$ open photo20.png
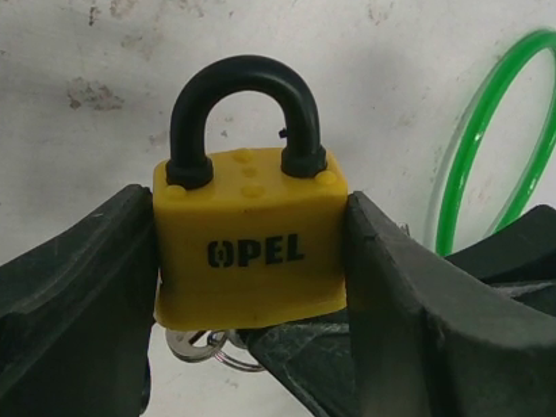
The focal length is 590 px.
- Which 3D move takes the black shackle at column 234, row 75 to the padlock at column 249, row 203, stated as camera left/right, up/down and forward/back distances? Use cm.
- right 0.3 cm, down 2.8 cm, forward 0.1 cm
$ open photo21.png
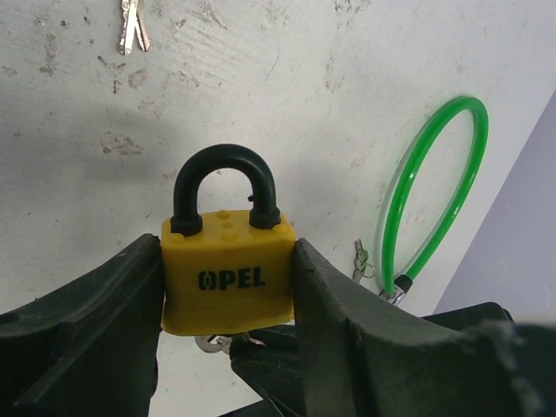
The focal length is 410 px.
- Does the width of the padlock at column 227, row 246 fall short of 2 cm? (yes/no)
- no
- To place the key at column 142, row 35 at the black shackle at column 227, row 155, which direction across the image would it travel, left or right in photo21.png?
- right
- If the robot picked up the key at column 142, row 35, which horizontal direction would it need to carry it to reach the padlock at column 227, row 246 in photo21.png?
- right
